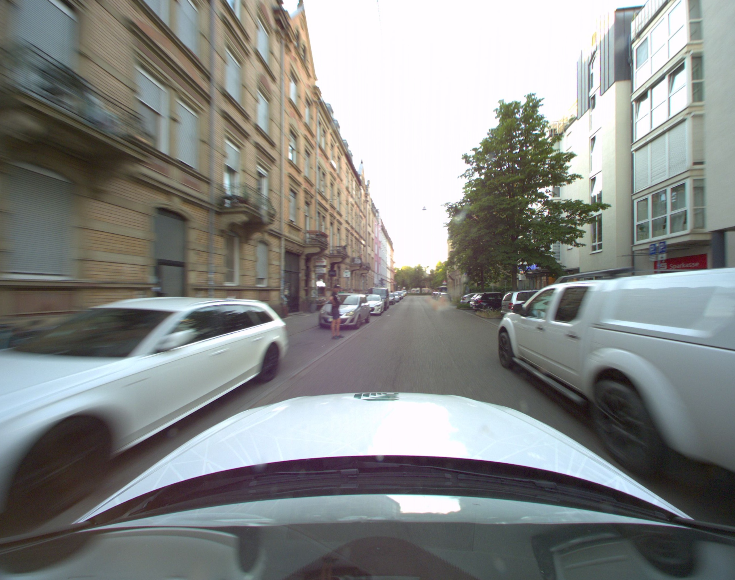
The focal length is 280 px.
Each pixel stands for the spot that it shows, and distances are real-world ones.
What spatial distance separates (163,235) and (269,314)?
5.78 metres

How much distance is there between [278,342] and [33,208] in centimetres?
536

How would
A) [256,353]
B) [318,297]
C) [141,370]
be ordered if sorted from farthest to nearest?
1. [318,297]
2. [256,353]
3. [141,370]

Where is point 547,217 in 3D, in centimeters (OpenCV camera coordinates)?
(993, -400, 1558)

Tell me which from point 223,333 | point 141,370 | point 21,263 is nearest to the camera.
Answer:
point 141,370

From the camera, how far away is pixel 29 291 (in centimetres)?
512

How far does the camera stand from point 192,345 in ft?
10.1

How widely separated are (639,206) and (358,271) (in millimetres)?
26144

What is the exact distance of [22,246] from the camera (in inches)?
202

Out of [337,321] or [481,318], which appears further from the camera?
[481,318]

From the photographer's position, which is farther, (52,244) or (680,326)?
(52,244)

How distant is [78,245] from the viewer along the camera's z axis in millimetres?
5903

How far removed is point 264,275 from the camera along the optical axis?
13525 mm

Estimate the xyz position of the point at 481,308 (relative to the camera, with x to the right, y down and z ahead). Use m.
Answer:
(7.53, 1.36, 19.07)

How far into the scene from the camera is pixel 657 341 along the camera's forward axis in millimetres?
2212

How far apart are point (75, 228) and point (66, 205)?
0.49m

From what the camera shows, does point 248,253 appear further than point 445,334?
Yes

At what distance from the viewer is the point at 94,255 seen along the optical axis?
6125 mm

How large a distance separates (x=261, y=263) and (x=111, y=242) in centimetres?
681

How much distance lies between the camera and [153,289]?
745 centimetres

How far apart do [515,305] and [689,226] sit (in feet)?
45.4

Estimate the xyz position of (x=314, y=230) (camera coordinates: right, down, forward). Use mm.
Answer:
(-4212, -4086, 19730)

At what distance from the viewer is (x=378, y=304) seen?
18.5 metres
